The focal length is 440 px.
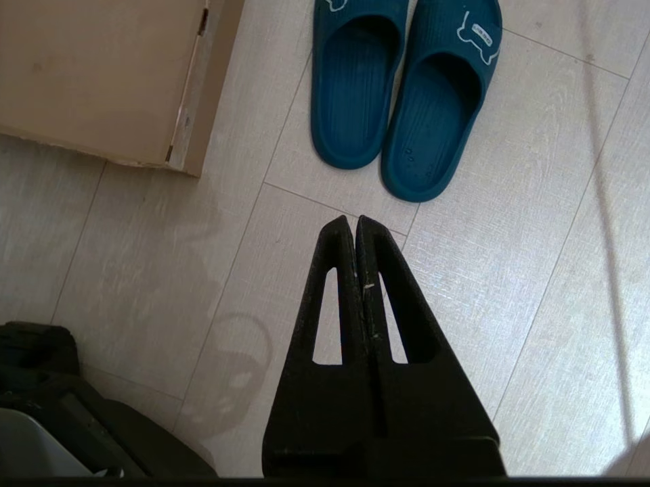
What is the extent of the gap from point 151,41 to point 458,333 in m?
0.583

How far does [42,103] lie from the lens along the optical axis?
574mm

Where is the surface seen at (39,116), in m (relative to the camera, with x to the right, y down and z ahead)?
(-0.383, -0.171, 0.575)

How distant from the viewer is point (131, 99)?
581 millimetres

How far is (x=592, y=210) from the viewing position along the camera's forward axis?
2.079 feet

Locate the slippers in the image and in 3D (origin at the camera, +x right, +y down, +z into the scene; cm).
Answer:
(403, 95), at (10.5, -19.7, 58.3)

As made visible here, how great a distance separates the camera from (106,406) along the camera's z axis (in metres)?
0.407

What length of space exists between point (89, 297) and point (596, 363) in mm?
723

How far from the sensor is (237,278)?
605 mm

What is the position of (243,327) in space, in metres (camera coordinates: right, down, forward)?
(-0.114, 0.118, 0.608)

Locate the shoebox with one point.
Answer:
[190, 88]

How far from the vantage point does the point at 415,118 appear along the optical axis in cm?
59.3

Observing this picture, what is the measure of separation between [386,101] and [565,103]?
0.841ft

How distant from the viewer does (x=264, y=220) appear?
1.983 ft

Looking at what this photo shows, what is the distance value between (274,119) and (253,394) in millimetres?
383

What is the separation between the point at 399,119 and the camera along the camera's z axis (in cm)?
59.2
